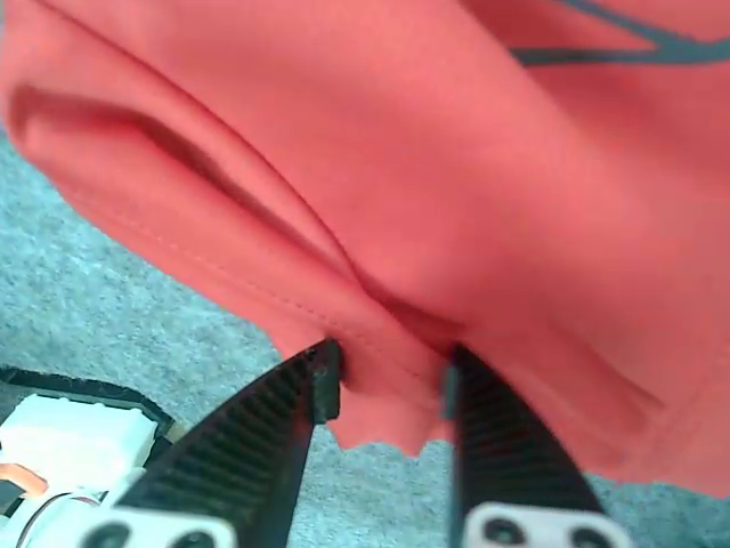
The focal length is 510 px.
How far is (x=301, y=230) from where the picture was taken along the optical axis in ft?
0.35

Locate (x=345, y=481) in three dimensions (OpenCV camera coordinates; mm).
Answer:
(-11, 74, 184)

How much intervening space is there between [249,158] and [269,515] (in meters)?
0.06

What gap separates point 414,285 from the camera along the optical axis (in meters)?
0.11

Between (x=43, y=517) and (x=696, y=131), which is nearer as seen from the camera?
(x=696, y=131)

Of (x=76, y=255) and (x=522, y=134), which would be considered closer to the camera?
(x=522, y=134)

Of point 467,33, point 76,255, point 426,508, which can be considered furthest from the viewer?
point 426,508

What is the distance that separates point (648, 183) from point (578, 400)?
0.176 ft

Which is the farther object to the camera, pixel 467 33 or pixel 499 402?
pixel 499 402

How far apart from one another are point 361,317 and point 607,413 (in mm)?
61

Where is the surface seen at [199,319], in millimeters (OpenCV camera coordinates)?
(-50, 12, 144)

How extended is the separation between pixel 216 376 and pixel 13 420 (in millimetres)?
89

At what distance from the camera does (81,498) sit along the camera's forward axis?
200 mm

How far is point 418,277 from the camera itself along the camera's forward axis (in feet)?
0.35

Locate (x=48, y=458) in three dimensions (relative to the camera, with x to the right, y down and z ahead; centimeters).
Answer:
(-12.2, 6.8, 19.1)

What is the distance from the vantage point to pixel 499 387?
0.353 ft

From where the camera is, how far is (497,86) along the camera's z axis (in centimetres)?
7.9

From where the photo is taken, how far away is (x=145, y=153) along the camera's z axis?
9.8 centimetres

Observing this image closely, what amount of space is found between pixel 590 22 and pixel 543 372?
73 millimetres

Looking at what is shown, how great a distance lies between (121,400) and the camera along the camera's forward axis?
180 millimetres

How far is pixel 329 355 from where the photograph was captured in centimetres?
11.9

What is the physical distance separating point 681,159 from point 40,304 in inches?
6.75

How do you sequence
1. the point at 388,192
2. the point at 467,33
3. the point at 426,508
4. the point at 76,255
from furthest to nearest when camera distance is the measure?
the point at 426,508
the point at 76,255
the point at 388,192
the point at 467,33
